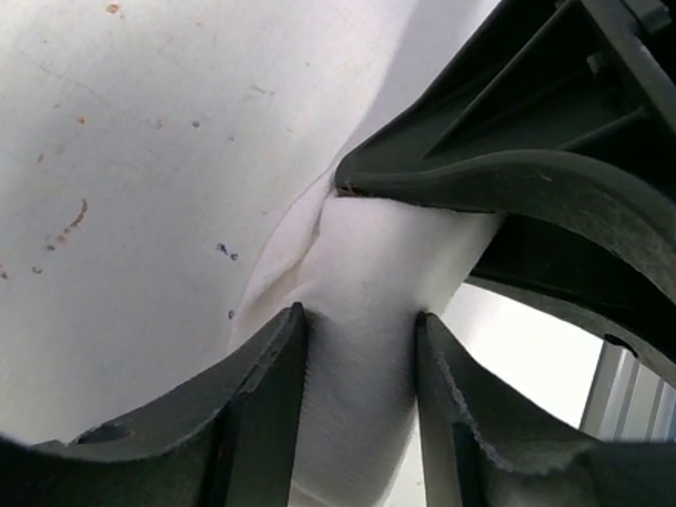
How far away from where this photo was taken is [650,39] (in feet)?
0.31

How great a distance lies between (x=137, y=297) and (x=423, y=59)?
4.84 inches

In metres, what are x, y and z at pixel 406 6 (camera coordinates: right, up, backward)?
(0.023, 0.082, -0.199)

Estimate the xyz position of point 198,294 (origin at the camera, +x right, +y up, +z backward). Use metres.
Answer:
(-0.034, -0.010, -0.153)

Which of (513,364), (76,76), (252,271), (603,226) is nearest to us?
(603,226)

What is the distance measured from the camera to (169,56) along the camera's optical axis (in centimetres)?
15.0

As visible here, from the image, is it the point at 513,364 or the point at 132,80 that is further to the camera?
the point at 513,364

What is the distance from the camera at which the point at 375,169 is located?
0.15m

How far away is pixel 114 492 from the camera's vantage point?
0.162ft

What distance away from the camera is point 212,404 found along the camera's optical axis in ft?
0.29

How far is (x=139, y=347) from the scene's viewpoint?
144 mm

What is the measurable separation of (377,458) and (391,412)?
12 millimetres

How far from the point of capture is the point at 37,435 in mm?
131

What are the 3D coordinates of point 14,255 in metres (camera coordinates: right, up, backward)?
(-0.067, 0.000, -0.129)

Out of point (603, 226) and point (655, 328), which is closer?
point (603, 226)

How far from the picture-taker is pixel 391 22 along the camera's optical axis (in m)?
0.20

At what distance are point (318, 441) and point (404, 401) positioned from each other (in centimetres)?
2.2

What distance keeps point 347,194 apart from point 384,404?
0.06m

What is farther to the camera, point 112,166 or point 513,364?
point 513,364

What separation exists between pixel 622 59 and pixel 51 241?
11.8 cm

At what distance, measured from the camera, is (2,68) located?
12.9 cm

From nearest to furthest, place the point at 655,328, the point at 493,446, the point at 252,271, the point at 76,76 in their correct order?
the point at 493,446, the point at 655,328, the point at 76,76, the point at 252,271

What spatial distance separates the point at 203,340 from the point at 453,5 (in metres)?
0.15
